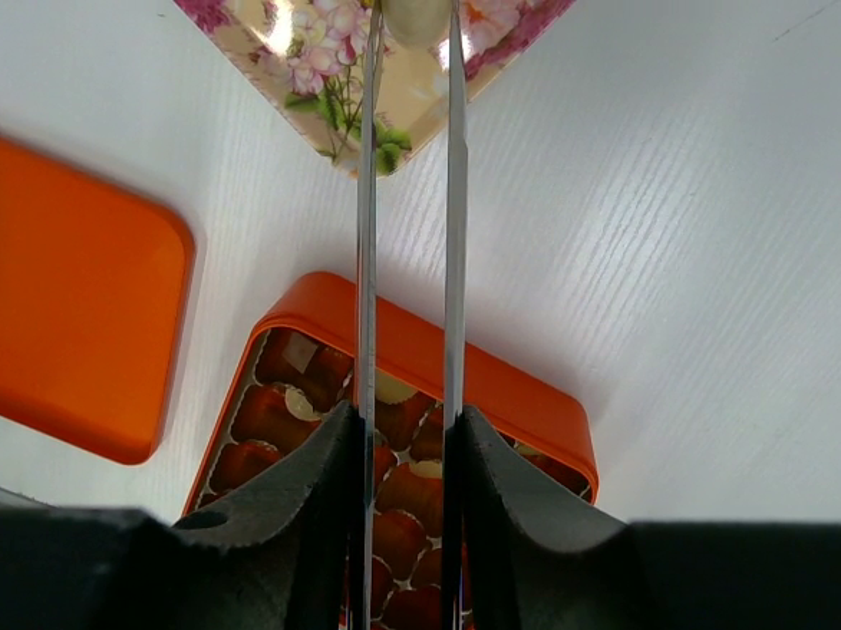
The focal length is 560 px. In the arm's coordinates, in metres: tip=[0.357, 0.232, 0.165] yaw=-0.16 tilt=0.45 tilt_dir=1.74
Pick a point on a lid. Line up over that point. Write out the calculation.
Lid: pixel (73, 266)
Going straight down, the gripper lands at: (459, 253)
Offset right in the image ≈ -0.219 m
Offset up in the image ≈ -0.018 m
Image right, in the arm's axes = (cos(yaw), sin(yaw)) = (cos(-0.16), sin(-0.16)) = (0.987, -0.159)
Image up, in the arm's axes = (-sin(yaw), cos(yaw)) = (0.159, 0.987)
Move = offset right × image right + offset up × image up = -0.219 × (0.987, -0.159) + (-0.018) × (0.159, 0.987) = (-0.219, 0.017) m
Goal = tip + move = (0.357, 0.232) + (-0.219, 0.017) = (0.138, 0.249) m
Length of the move = √((-0.219)² + 0.017²) = 0.220 m
Already lined up (within 0.02 m)? 0.220 ≥ 0.02, so no
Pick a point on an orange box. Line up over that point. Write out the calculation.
Orange box: pixel (293, 376)
Going straight down, the gripper lands at: (459, 253)
Offset right in the image ≈ -0.079 m
Offset up in the image ≈ -0.057 m
Image right, in the arm's axes = (cos(yaw), sin(yaw)) = (cos(-0.16), sin(-0.16)) = (0.987, -0.159)
Image up, in the arm's axes = (-sin(yaw), cos(yaw)) = (0.159, 0.987)
Move = offset right × image right + offset up × image up = -0.079 × (0.987, -0.159) + (-0.057) × (0.159, 0.987) = (-0.087, -0.044) m
Goal = tip + move = (0.357, 0.232) + (-0.087, -0.044) = (0.270, 0.188) m
Length of the move = √((-0.087)² + (-0.044)²) = 0.097 m
Already lined up (within 0.02 m)? 0.097 ≥ 0.02, so no
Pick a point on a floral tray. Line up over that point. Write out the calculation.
Floral tray: pixel (299, 49)
Going straight down, the gripper lands at: (459, 253)
Offset right in the image ≈ -0.072 m
Offset up in the image ≈ 0.091 m
Image right, in the arm's axes = (cos(yaw), sin(yaw)) = (cos(-0.16), sin(-0.16)) = (0.987, -0.159)
Image up, in the arm's axes = (-sin(yaw), cos(yaw)) = (0.159, 0.987)
Move = offset right × image right + offset up × image up = -0.072 × (0.987, -0.159) + 0.091 × (0.159, 0.987) = (-0.057, 0.101) m
Goal = tip + move = (0.357, 0.232) + (-0.057, 0.101) = (0.300, 0.333) m
Length of the move = √((-0.057)² + 0.101²) = 0.116 m
Already lined up (within 0.02 m)? 0.116 ≥ 0.02, so no
